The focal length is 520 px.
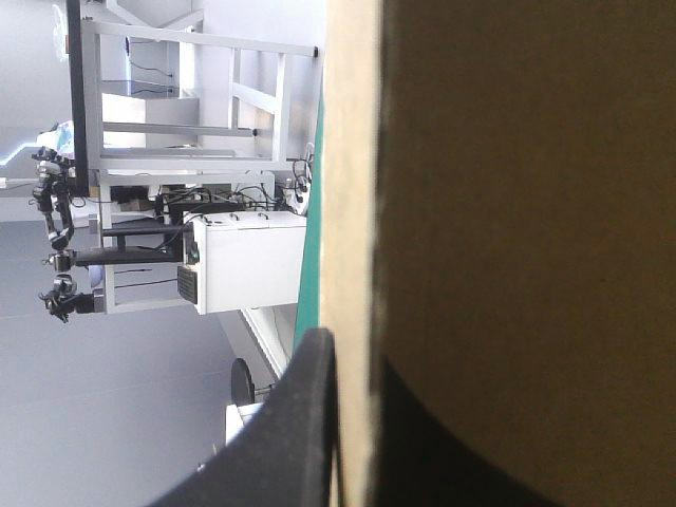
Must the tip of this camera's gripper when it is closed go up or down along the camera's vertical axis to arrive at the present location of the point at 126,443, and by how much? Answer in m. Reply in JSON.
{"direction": "down", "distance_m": 1.076}

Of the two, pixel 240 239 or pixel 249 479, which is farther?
pixel 240 239

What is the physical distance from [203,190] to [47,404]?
4.557 ft

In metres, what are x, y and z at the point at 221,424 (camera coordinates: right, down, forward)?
(-0.633, 1.106, 2.949)

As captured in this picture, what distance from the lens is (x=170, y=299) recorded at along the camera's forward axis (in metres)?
2.88

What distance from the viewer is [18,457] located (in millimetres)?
2504

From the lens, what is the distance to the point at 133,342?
10.833 ft

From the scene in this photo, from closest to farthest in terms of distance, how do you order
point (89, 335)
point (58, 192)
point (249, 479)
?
1. point (249, 479)
2. point (58, 192)
3. point (89, 335)

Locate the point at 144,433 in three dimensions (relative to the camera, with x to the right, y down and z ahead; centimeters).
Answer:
(-100.1, 108.9, 277.9)

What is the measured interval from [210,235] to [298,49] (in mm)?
936

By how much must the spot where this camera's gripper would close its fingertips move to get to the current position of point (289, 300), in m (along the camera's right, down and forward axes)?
(-0.225, 0.339, 2.517)

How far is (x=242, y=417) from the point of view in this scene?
2.07 metres

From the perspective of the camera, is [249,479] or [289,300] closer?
[249,479]

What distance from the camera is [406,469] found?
0.215 ft

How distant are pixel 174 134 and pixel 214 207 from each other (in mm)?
859

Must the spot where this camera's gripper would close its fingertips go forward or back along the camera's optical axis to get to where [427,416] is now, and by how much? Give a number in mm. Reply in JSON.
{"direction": "back", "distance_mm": 41}

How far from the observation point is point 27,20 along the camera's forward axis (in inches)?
124.99

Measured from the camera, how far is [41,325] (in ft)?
10.62

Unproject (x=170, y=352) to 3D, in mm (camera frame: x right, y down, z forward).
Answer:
(-1032, 789, 3313)

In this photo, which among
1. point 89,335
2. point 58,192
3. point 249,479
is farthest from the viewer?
point 89,335

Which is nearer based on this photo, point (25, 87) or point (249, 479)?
point (249, 479)

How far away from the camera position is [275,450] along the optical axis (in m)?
0.07

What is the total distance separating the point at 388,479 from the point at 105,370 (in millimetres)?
3381

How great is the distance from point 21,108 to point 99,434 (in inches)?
80.78

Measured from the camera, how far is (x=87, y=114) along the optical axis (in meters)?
2.24

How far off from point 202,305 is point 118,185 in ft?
2.47

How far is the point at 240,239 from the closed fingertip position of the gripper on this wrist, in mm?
2358
